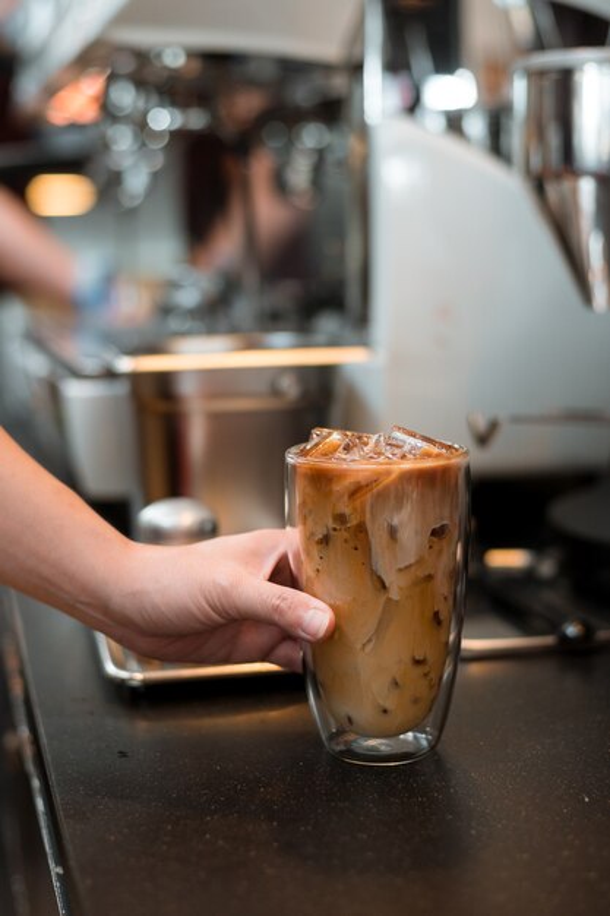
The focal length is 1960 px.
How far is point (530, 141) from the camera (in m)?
1.109
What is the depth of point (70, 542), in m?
0.952
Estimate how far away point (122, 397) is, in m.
1.313
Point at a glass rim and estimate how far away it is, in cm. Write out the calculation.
Position in the image: (382, 463)
Endpoints: (285, 460), (468, 457)
Apparent size = √((468 - 285)² + (460 - 457)²) = 183 px
True size ≈ 8.4 cm
Distance from the camera = focal length · true size / apparent size = 1960 · 8.4 / 183 = 90.0 cm
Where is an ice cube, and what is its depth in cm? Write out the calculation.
Position in the image: (416, 444)
Endpoints: (389, 435), (446, 452)
Apparent size = √((446 - 389)² + (452 - 435)²) = 59 px
True size ≈ 2.7 cm
Distance from the camera = focal length · true size / apparent size = 1960 · 2.7 / 59 = 89.7 cm
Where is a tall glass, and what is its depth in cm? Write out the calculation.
Position in the image: (381, 586)
Endpoints: (378, 436), (386, 761)
Apparent size = √((386 - 378)² + (761 - 436)²) = 325 px
True size ≈ 14.7 cm
Distance from the camera = focal length · true size / apparent size = 1960 · 14.7 / 325 = 88.7 cm
